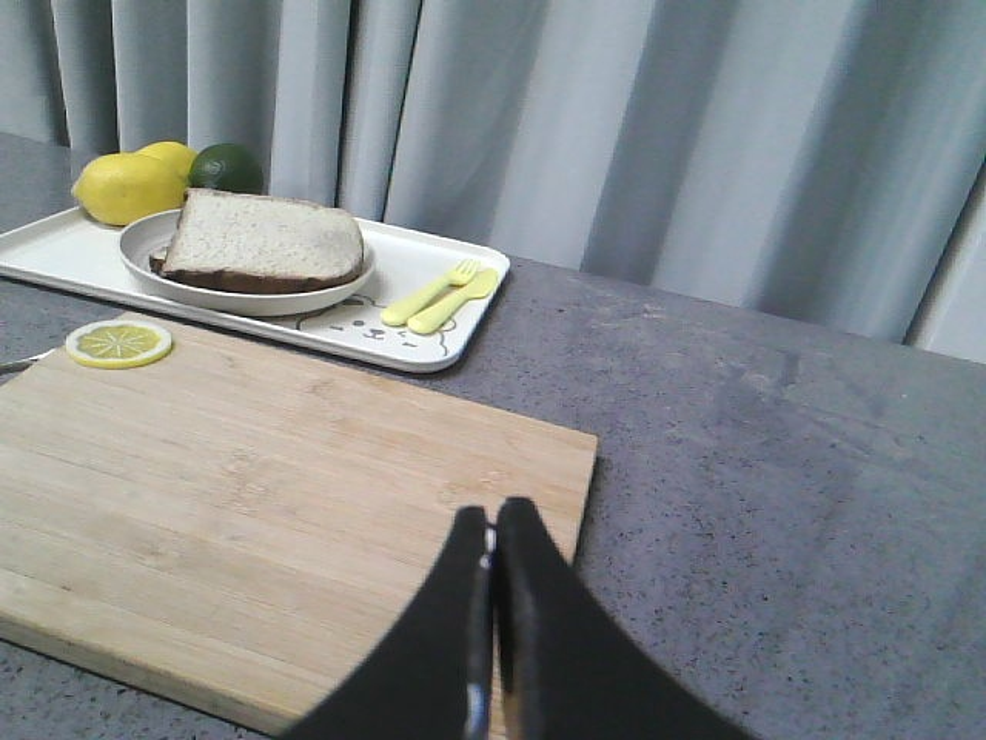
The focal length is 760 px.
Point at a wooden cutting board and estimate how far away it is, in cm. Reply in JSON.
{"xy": [227, 509], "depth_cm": 35.9}
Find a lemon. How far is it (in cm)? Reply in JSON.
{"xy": [120, 343], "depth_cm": 47.0}
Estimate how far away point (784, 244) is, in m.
0.75
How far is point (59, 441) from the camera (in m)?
0.38
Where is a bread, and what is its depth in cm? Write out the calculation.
Pixel: (238, 242)
Endpoints: (175, 235), (363, 256)
Span in pixels = sqrt((363 - 175)**2 + (256 - 235)**2) = 189 px
True span ~ 13.7 cm
Distance = focal length * true span / span in pixels = 760 * 13.7 / 189 = 55.1 cm
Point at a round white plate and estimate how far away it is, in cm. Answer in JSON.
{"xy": [151, 232], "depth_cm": 63.0}
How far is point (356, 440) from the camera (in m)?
0.42
